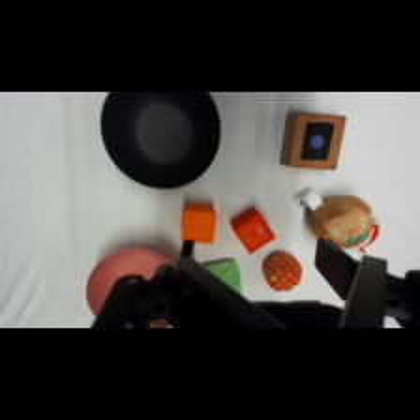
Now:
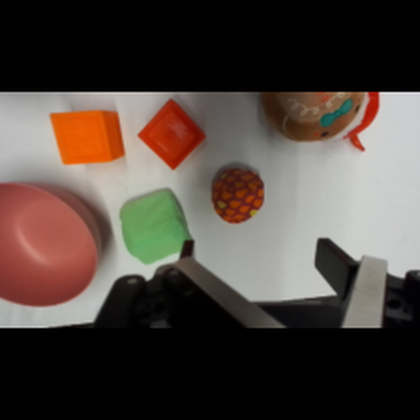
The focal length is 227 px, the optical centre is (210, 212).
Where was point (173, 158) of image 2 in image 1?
[252, 247]
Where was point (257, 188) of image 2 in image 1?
[297, 270]
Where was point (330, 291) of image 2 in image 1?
hidden
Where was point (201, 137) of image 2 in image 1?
[272, 237]
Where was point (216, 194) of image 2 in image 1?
[271, 270]
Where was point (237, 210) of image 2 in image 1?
[285, 284]
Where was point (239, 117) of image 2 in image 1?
[289, 220]
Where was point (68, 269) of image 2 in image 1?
hidden
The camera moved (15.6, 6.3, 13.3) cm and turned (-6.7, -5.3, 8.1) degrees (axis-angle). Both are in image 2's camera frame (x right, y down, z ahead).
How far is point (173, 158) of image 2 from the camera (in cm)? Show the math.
Same point in image 1: (252, 247)
Lens distortion: small
Corrected for the turn = (252, 247) rotated by (6.7, 5.3, -8.1) degrees = (276, 213)
Disparity in x = 276 - 173 = 103 px
Pixels from centre = 276 - 210 = 66 px
Depth = (focal length * move right - pixels from centre * move ahead) / disparity = (227 * 15.6 - 66 * 13.3) / 103 = (3541.2 - 877.8) / 103 = 2663.4 / 103 = 25.9 cm
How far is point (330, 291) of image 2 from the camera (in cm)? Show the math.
Same point in image 1: hidden, so can't triangulate
Estimated depth ~ 39.0 cm
